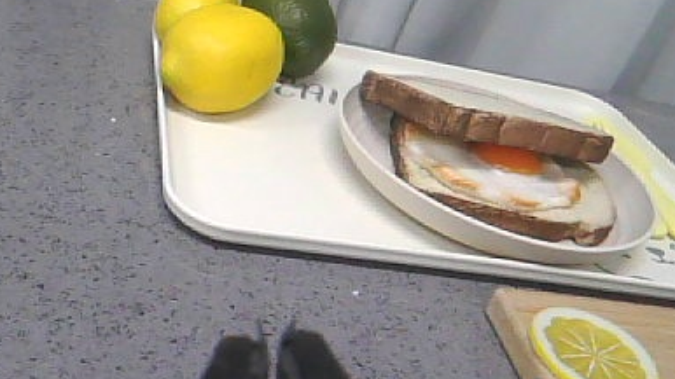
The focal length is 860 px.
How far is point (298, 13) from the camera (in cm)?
56.8
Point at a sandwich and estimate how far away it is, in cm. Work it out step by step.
Position in the image: (509, 163)
Opposite edges: (390, 124), (611, 199)
Size in the image = √((611 − 390)² + (199 − 124)²) = 233 px
Physical size ≈ 14.3 cm
Depth = focal length × physical size / size in the image = 860 × 14.3 / 233 = 52.8 cm
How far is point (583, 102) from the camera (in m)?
0.70
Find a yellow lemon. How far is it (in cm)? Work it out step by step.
Position in the image: (222, 53)
Opposite edges: (161, 58), (282, 58)
Size in the image = 282 − 161 = 121 px
Physical size ≈ 7.4 cm
Depth = focal length × physical size / size in the image = 860 × 7.4 / 121 = 52.6 cm
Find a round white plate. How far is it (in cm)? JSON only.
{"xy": [474, 233], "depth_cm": 45.4}
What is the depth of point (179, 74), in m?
0.50
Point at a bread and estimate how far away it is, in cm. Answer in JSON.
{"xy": [455, 110], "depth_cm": 46.7}
